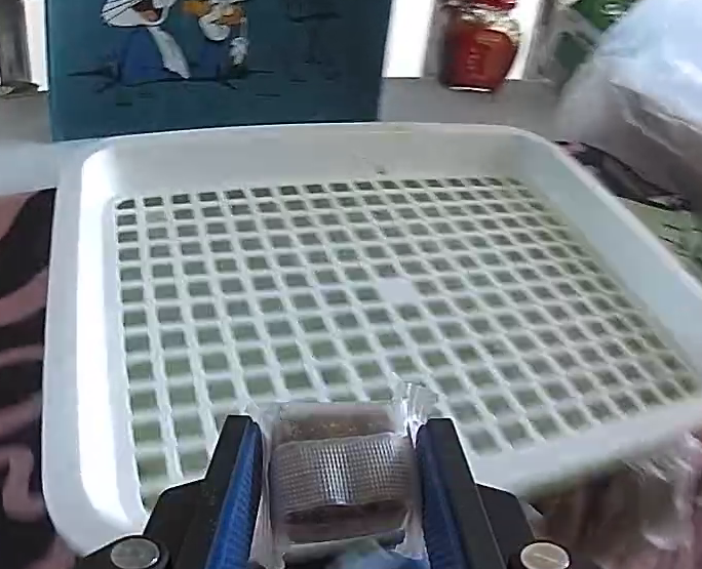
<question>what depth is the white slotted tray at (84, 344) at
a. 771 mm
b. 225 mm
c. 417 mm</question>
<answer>b.</answer>
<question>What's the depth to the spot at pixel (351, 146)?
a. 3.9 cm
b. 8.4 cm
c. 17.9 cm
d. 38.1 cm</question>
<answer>d.</answer>
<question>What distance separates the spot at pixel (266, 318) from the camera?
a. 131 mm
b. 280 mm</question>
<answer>b.</answer>
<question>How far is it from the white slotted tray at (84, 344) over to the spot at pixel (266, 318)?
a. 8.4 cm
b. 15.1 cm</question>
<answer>a.</answer>
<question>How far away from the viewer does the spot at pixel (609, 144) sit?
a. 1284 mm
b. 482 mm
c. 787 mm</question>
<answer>b.</answer>
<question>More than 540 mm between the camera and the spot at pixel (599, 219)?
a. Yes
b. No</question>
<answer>b.</answer>
